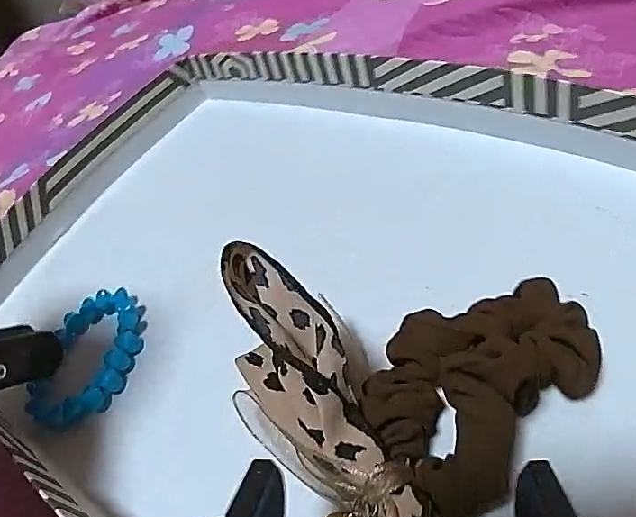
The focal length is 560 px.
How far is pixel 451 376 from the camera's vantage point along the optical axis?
144 mm

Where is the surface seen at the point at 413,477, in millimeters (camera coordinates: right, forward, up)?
(23, 129, -54)

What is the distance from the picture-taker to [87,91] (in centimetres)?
49.5

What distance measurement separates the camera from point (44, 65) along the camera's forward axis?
2.035 ft

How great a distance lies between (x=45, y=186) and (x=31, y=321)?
0.080 metres

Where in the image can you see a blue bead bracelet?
(97,355)

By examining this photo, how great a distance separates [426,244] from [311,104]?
13.0 cm

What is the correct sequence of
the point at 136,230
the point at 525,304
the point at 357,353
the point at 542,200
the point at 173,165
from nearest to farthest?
the point at 525,304 < the point at 357,353 < the point at 542,200 < the point at 136,230 < the point at 173,165

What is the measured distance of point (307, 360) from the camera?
143mm

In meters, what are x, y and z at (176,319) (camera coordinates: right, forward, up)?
(-0.059, 0.224, -0.024)

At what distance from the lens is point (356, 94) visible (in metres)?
0.275

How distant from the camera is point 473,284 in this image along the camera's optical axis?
18.9 centimetres

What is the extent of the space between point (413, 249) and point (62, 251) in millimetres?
199

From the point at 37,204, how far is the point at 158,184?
7.3 centimetres

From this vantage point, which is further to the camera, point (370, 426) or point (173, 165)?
point (173, 165)

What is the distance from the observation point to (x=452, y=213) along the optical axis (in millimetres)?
217

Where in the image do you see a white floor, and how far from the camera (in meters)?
(626, 250), 0.179 meters

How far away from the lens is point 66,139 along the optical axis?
0.424 meters

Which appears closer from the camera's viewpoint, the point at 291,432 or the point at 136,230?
the point at 291,432
